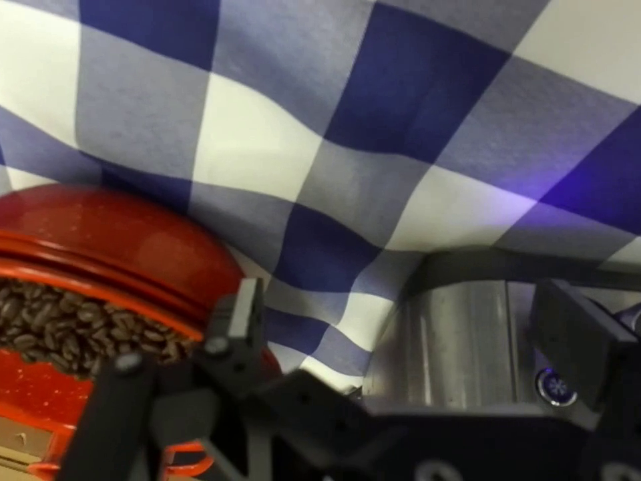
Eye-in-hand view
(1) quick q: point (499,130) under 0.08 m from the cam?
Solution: no
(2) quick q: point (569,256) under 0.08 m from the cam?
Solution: no
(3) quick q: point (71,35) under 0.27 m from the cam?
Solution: yes
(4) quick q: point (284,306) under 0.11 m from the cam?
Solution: no
